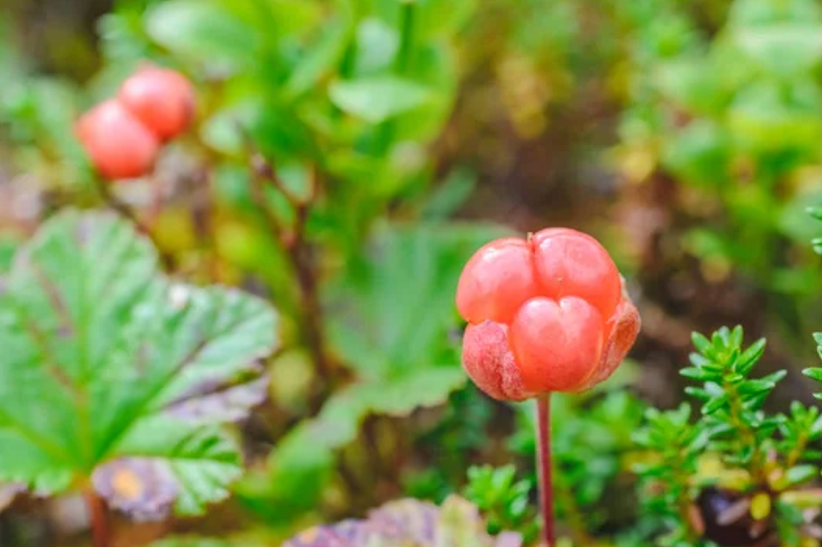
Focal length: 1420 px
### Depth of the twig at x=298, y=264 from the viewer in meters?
0.21 m

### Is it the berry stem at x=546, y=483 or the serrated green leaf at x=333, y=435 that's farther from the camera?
the serrated green leaf

